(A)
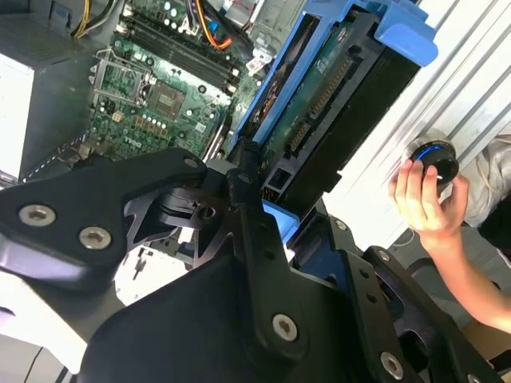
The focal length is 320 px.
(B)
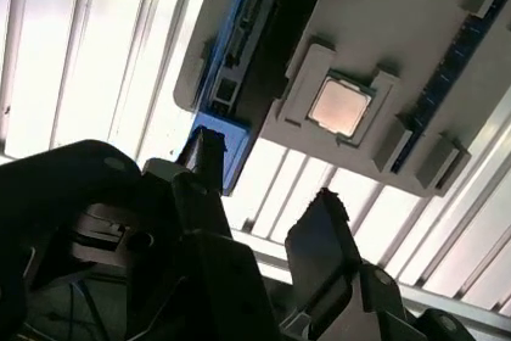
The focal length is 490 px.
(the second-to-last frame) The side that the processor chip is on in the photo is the left.
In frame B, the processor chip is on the right.
